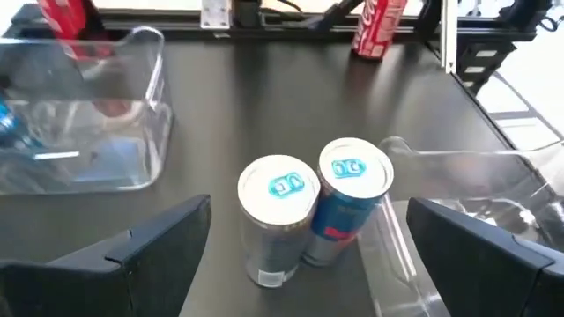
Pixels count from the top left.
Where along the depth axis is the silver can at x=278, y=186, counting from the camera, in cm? 18.3 centimetres or so.
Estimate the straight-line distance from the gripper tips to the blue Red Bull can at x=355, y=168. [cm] 9.8 centimetres in a straight line.
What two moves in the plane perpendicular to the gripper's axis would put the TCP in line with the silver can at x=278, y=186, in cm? It's 1.4 centimetres to the left and 2.2 centimetres down.
